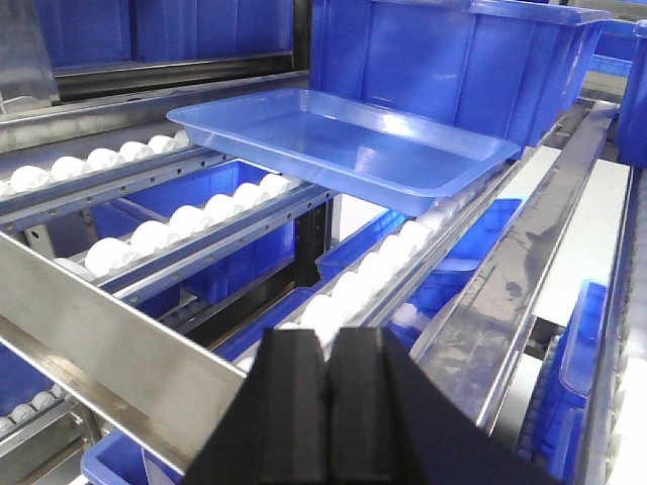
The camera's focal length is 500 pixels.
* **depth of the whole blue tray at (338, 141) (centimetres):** 61.1
